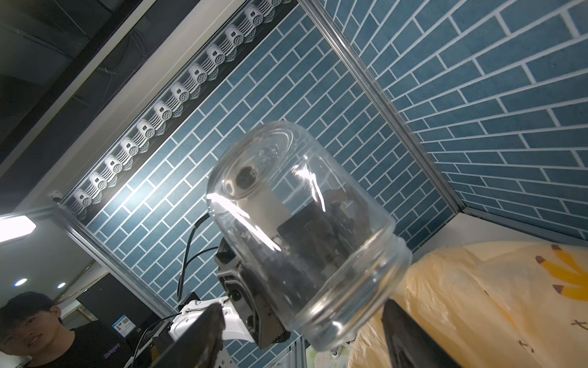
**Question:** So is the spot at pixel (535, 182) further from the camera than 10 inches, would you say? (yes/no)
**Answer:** Yes

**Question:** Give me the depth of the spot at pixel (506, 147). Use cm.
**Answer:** Looks like 43 centimetres.

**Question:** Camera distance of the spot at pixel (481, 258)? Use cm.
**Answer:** The camera is 23 centimetres from the spot at pixel (481, 258).

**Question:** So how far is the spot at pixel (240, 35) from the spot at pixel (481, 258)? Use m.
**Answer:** They're about 0.74 metres apart.

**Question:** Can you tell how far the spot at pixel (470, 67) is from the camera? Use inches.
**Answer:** 15 inches or so.

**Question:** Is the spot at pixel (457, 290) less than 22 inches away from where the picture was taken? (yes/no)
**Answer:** Yes

